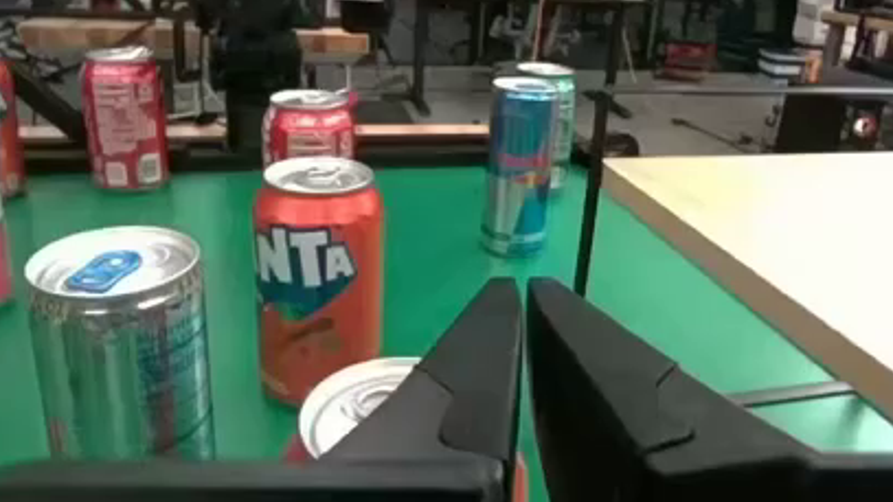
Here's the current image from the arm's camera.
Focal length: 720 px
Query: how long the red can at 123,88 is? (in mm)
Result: 125 millimeters or so.
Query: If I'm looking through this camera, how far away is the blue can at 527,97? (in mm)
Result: Somewhere near 530 millimeters.
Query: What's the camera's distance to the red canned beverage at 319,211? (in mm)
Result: 334 millimeters from the camera.
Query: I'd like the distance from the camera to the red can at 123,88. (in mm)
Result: The depth is 608 millimeters.
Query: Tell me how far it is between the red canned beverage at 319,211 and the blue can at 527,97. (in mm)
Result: Looks like 240 millimeters.
